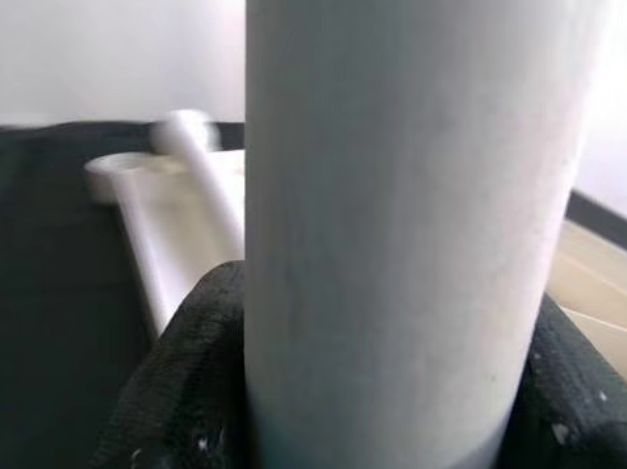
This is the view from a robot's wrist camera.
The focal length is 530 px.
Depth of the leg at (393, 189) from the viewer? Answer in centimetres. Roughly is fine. Close to 5 cm.
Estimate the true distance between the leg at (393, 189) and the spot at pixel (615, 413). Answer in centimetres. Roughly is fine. They're about 3 cm apart.
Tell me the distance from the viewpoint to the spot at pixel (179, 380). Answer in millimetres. Roughly 63 mm.
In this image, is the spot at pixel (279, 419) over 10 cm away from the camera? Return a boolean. False
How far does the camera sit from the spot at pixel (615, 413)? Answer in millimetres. Its depth is about 59 mm.
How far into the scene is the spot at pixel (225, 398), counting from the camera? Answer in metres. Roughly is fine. Maybe 0.06 m.
